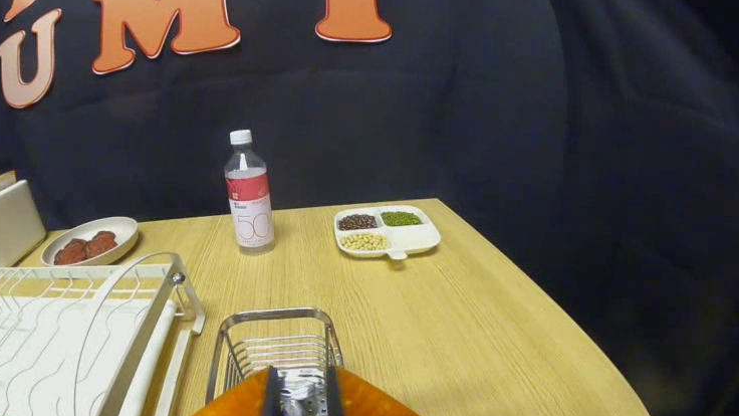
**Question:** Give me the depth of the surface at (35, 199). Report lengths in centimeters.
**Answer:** 50.8

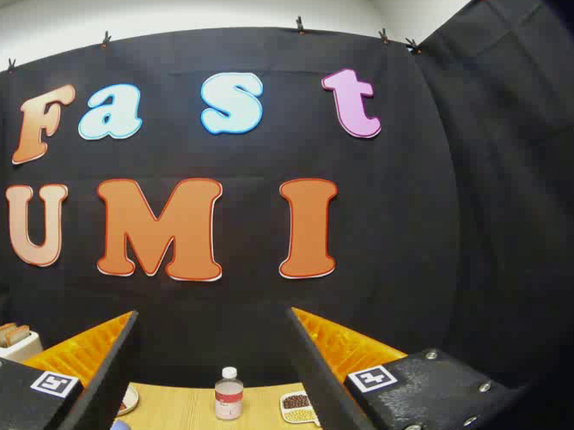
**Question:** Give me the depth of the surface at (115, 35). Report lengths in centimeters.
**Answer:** 69.4

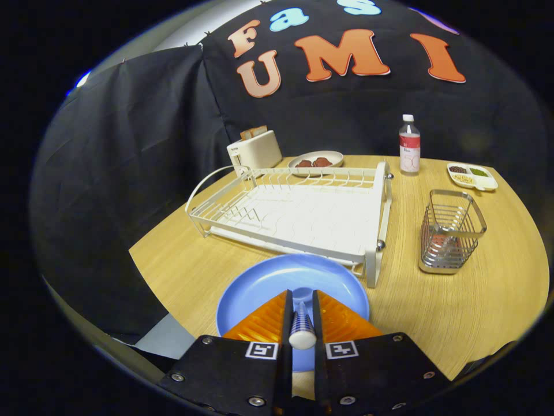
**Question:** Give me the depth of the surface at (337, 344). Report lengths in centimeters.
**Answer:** 6.1

